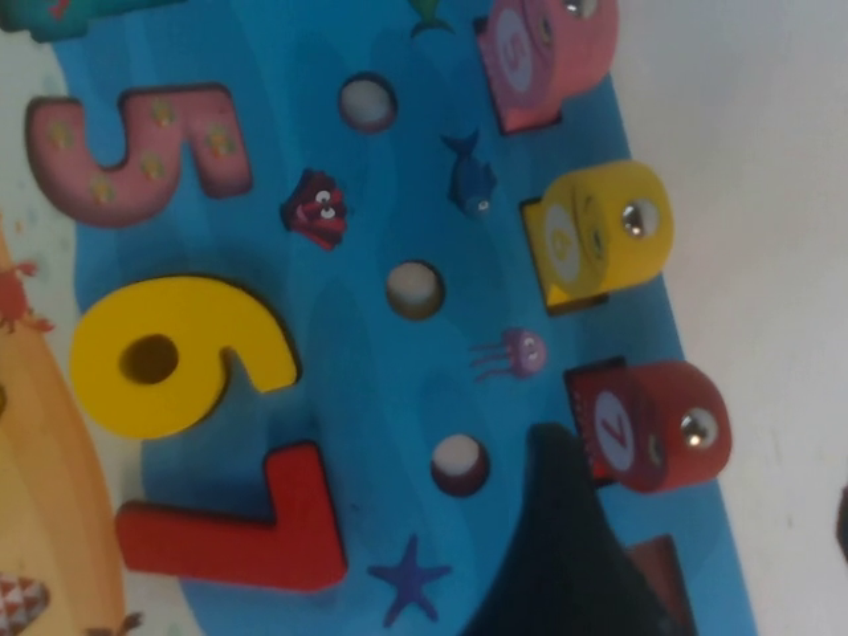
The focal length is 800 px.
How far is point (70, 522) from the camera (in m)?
0.155
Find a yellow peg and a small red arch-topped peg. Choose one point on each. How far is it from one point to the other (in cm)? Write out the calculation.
Yellow peg: pixel (599, 240), depth ≈ 14.2 cm
Small red arch-topped peg: pixel (652, 427), depth ≈ 14.5 cm
Offset in the image plane ≈ 3.5 cm
Depth offset = 14.5 - 14.2 = 0.3 cm
Distance = √(offset in the image plane² + depth offset²) = √(3.5² + 0.3²) = 3.5 cm
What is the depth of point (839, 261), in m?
0.192
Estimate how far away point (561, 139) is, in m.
0.172
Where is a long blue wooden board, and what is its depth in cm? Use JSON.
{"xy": [371, 198], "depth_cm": 16.6}
